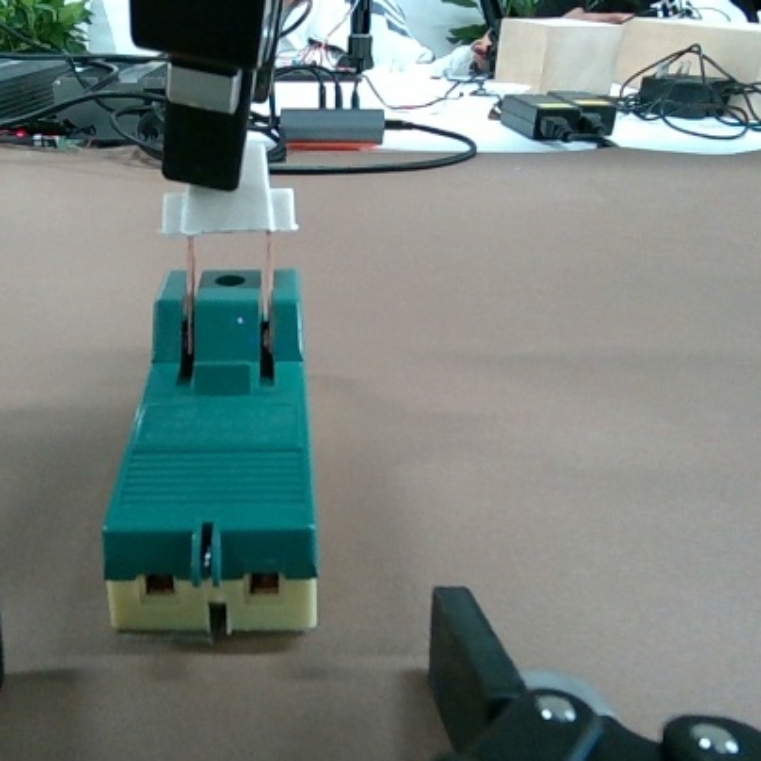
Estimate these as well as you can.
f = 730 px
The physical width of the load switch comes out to 4.2 cm.
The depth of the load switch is 15.5 cm.
